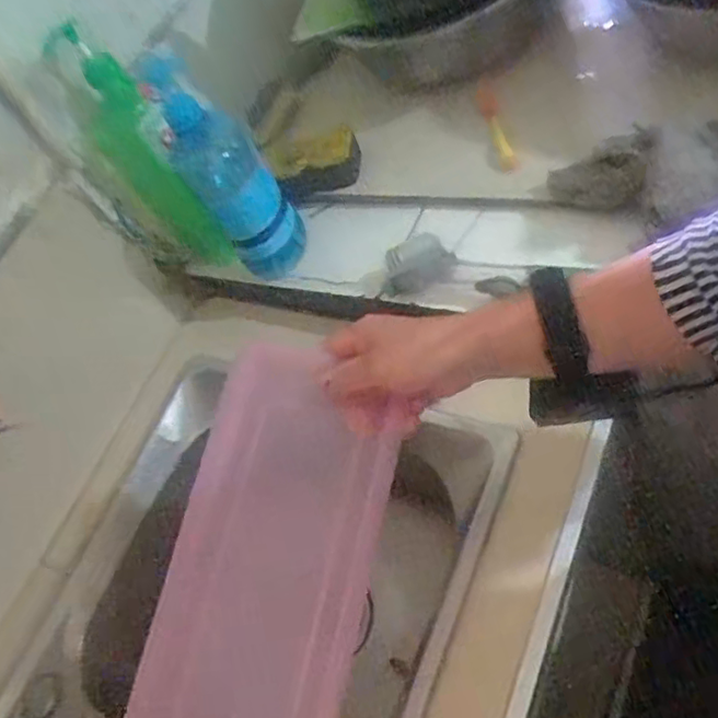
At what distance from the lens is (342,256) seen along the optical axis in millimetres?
844

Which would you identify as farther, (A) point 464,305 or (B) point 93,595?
(B) point 93,595

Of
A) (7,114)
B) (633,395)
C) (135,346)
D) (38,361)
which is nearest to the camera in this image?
(633,395)

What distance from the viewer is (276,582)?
0.532m

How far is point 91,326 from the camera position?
2.449 ft

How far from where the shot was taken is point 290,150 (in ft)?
2.595

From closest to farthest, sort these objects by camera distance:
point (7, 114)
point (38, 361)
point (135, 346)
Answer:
point (7, 114), point (38, 361), point (135, 346)

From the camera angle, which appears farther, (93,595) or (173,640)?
(93,595)

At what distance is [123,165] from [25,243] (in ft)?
0.456

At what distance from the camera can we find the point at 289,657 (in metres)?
0.515

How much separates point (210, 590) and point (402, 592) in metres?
0.277

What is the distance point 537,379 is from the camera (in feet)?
1.568

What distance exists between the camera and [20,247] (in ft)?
2.186

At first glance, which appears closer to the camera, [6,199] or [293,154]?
[6,199]

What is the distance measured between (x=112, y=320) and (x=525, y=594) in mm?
515

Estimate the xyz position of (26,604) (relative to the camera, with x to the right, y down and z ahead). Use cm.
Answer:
(-35.2, 26.0, 72.8)

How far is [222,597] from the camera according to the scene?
0.529 m

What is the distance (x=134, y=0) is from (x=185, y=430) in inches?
19.54

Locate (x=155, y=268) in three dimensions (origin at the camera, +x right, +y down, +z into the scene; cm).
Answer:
(-24.4, -10.8, 82.5)

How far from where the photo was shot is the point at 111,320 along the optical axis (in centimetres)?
76.3

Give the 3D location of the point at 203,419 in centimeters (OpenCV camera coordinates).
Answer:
(-18.4, 7.2, 80.9)

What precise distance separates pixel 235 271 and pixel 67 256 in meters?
0.193

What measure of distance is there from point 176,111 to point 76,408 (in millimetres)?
331
